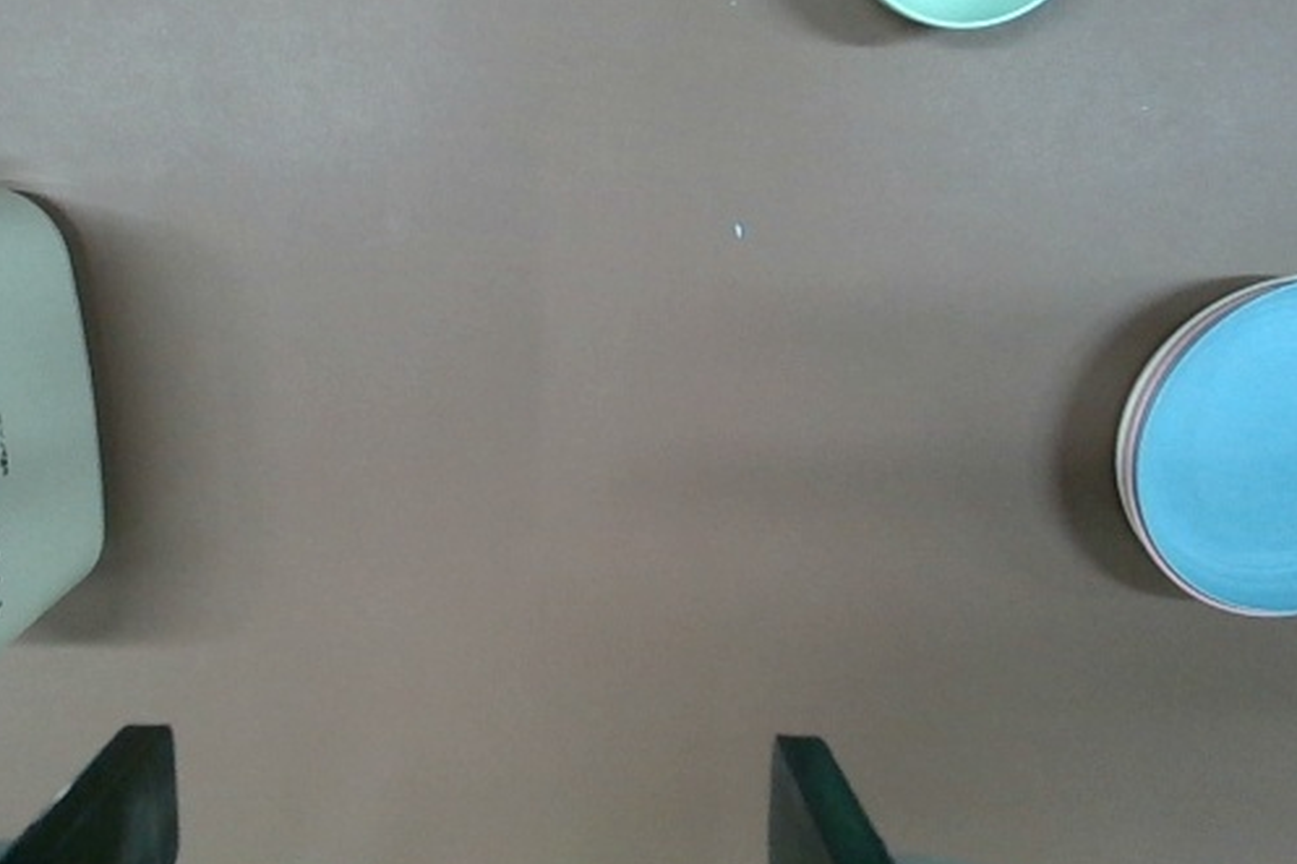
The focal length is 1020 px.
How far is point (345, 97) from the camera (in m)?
0.58
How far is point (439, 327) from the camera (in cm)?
60.5
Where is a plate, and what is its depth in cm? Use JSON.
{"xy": [1240, 455], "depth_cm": 59.4}
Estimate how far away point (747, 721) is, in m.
0.66
